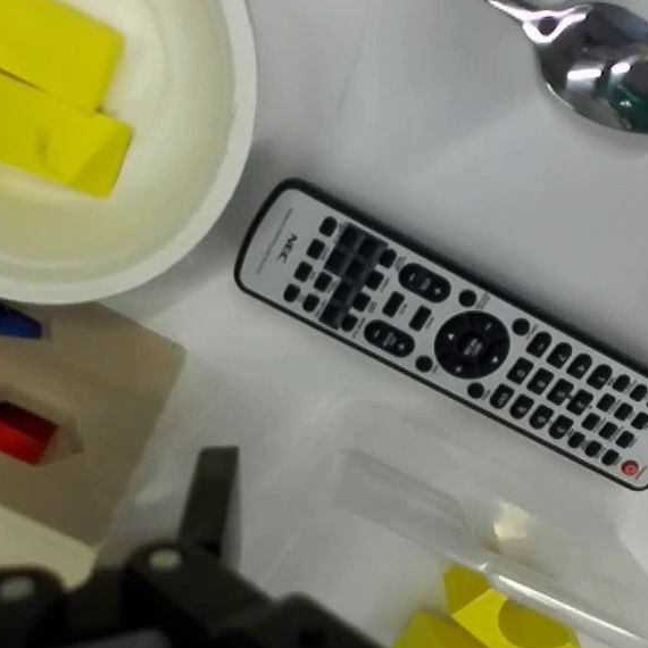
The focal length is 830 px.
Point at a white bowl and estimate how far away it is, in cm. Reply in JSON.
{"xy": [185, 216], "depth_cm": 28.5}
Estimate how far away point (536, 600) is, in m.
0.285
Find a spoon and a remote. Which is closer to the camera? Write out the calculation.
Spoon: at (612, 68), depth ~ 29.0 cm
Remote: at (356, 271), depth ~ 32.5 cm
Comparison: 29.0 < 32.5
Closer: spoon
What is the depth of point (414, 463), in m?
0.388
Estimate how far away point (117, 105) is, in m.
0.316
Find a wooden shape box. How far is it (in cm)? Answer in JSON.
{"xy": [26, 348], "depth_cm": 30.8}
